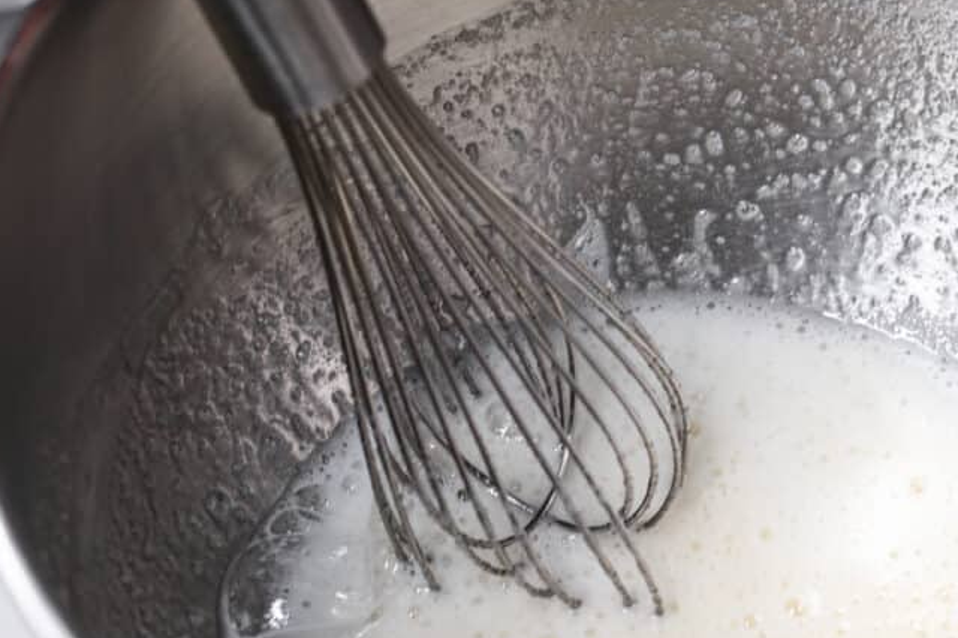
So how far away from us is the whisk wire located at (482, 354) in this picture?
I'd estimate 50.0 cm.
